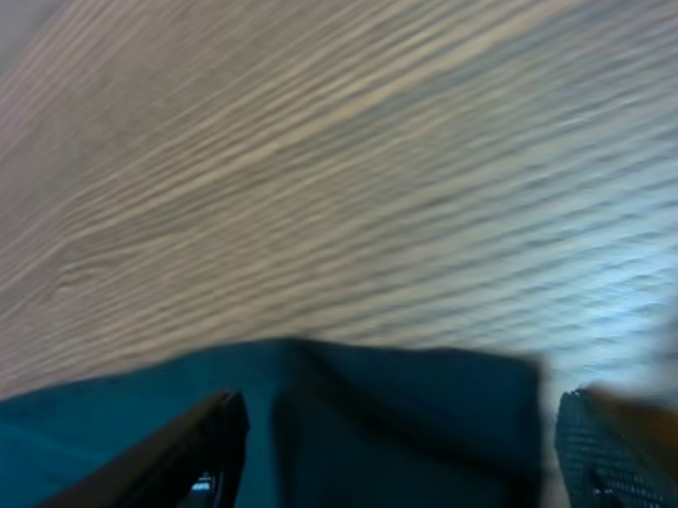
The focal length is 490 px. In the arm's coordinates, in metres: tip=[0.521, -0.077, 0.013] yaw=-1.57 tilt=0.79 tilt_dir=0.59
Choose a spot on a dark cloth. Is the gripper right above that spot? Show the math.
Dark cloth: at (393, 428)
Going straight down, the gripper lands at: (445, 401)
Offset right in the image: about -0.015 m
Offset up in the image: about -0.007 m
Image right, in the arm's axes = (cos(yaw), sin(yaw)) = (cos(-1.57), sin(-1.57)) = (0.001, -1.000)
Image up, in the arm's axes = (-sin(yaw), cos(yaw)) = (1.000, 0.001)
Move = offset right * image right + offset up * image up = -0.015 * (0.001, -1.000) + (-0.007) * (1.000, 0.001) = (-0.007, 0.015) m
New position = tip + move = (0.521, -0.077) + (-0.007, 0.015) = (0.514, -0.062) m
Distance to move = sqrt((-0.007)^2 + 0.015^2) = 0.017 m
Lined up (within 0.02 m)? 0.017 < 0.02, so yes
